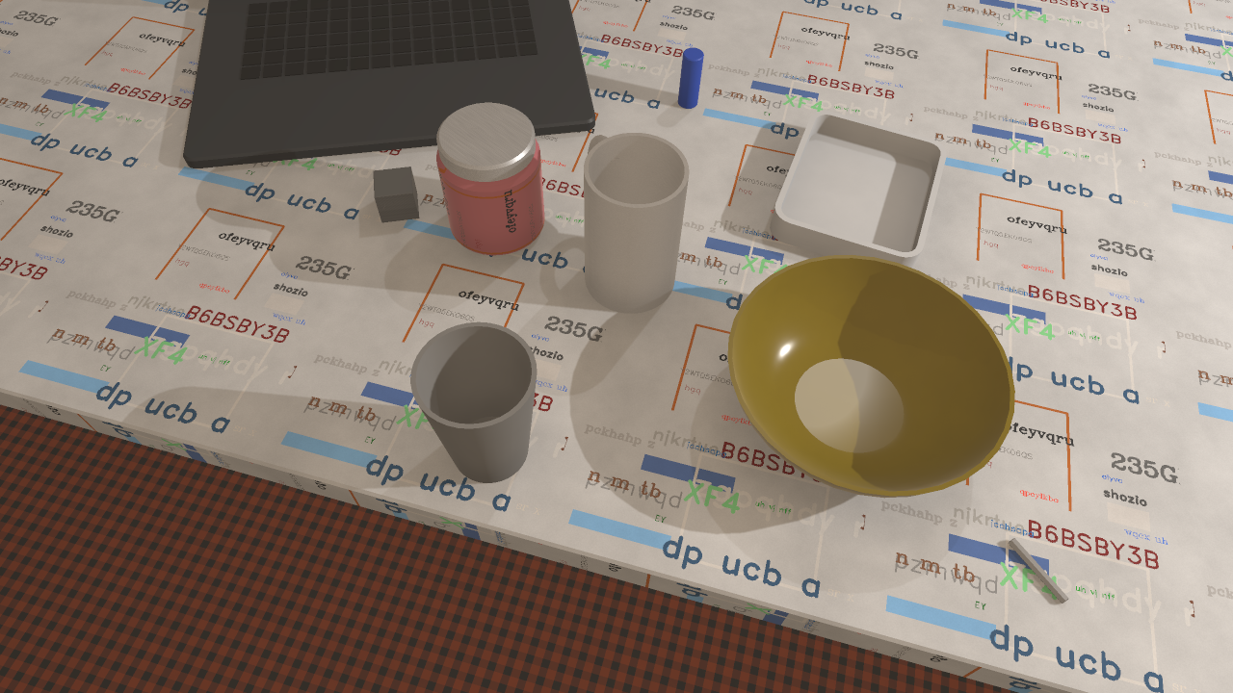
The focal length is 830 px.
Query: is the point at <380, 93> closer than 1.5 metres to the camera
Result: Yes.
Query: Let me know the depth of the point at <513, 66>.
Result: 0.755 metres.
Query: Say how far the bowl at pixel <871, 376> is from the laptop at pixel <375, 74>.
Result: 0.500 metres.
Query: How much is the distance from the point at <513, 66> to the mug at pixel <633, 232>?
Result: 0.295 metres.
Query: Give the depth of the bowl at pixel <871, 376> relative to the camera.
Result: 0.589 metres.
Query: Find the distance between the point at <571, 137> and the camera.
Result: 0.723 metres.
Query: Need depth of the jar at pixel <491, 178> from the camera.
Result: 0.576 metres.
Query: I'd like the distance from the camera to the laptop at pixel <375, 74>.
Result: 0.744 metres.
